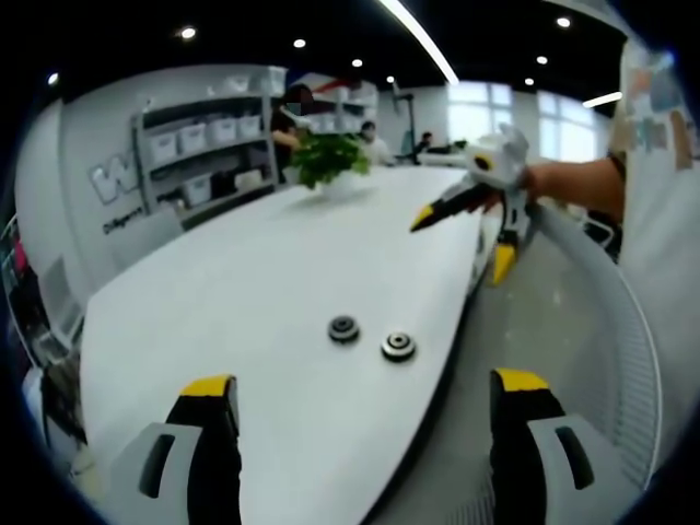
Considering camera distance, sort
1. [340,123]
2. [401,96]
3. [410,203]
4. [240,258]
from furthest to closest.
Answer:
[340,123] > [401,96] > [410,203] > [240,258]

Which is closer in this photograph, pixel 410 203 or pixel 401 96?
pixel 410 203

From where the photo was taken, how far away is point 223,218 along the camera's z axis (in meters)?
1.016

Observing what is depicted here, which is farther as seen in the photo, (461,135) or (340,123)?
(461,135)

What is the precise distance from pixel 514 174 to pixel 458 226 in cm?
41.4

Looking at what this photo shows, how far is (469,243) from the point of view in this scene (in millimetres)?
526

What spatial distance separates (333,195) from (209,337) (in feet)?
2.560

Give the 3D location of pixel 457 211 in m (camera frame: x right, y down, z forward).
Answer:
(0.141, -0.082, 0.306)

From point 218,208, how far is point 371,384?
2760mm

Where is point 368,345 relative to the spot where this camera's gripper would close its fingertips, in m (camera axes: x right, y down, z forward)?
(0.009, 0.043, 0.185)

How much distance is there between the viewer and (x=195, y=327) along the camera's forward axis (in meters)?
0.344

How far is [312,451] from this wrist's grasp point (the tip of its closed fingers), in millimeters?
148

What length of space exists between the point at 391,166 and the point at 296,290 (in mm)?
1773

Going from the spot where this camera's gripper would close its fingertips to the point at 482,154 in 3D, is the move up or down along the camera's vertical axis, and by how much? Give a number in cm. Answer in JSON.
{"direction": "up", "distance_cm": 19.4}

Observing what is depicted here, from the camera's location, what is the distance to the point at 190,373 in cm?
25.5

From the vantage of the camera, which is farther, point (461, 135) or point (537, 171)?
point (461, 135)

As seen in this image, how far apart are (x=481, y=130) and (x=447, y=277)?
16.387 ft

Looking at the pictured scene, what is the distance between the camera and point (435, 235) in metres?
0.577

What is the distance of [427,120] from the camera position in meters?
4.213

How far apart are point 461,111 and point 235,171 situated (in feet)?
14.607

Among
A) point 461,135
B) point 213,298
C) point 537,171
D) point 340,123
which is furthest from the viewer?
point 461,135

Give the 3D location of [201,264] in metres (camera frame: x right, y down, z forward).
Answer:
(-0.464, -0.014, 0.574)

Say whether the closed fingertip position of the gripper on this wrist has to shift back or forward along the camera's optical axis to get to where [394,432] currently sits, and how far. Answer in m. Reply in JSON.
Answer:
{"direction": "forward", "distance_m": 0.076}

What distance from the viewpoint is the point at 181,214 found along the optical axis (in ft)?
5.401

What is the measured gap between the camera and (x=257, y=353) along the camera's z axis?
0.970ft

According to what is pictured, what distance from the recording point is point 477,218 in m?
0.671

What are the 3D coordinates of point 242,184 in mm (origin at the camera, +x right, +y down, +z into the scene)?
(-1275, -924, 2195)
